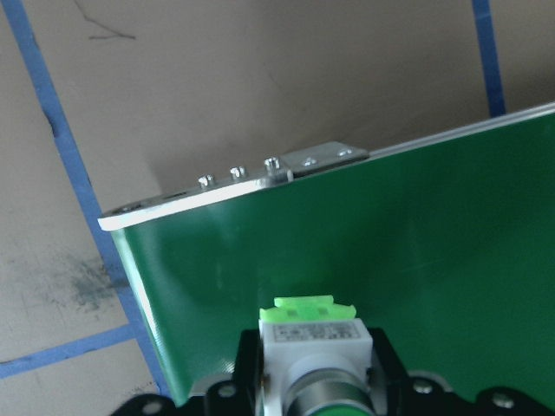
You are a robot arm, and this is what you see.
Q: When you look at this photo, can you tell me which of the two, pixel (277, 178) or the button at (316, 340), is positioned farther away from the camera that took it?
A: Pixel (277, 178)
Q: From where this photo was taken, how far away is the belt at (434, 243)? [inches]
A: Around 7.0 inches
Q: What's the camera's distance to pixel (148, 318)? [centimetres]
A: Around 17.3 centimetres
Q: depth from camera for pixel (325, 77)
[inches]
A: Around 8.9 inches
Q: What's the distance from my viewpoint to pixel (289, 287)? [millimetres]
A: Around 175 millimetres
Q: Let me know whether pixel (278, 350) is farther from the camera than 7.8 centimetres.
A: Yes
